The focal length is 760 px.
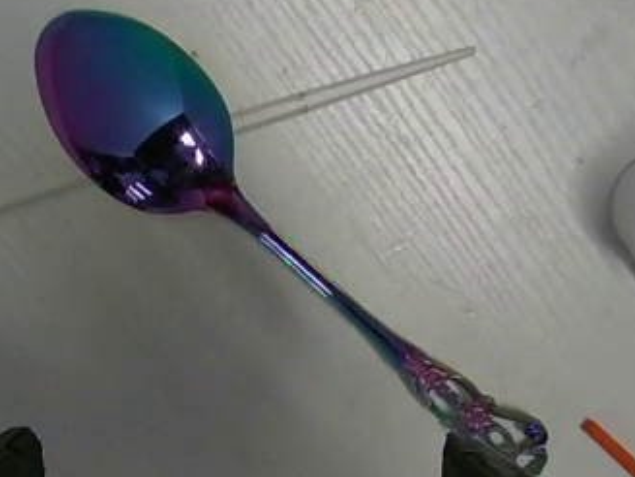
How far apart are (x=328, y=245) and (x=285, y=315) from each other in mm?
25

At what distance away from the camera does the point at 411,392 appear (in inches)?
9.53

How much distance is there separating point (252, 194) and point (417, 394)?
0.082 meters

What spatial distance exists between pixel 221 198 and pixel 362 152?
4.4cm

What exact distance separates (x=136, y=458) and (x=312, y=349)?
69mm

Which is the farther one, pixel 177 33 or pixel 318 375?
pixel 318 375

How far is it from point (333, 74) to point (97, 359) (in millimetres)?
111

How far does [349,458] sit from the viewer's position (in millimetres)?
245

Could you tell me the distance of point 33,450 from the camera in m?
0.138

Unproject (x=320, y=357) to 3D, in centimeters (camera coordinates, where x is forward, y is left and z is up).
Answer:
(23.8, -0.1, -3.8)

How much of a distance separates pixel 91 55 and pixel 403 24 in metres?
0.086

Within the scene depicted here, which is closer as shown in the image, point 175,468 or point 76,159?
point 76,159

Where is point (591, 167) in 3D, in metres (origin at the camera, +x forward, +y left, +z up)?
(0.233, -0.080, 0.020)

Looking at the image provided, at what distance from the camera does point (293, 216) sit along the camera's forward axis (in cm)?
22.9

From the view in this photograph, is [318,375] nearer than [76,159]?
No

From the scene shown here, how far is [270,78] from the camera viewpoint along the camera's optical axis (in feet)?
0.724

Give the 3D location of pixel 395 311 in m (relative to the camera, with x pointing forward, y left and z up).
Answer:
(0.237, -0.024, -0.023)

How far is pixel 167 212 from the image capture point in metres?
0.220

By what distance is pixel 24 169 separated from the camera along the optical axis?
220 mm

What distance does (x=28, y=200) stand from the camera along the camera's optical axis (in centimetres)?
22.2

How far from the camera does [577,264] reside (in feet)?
0.781
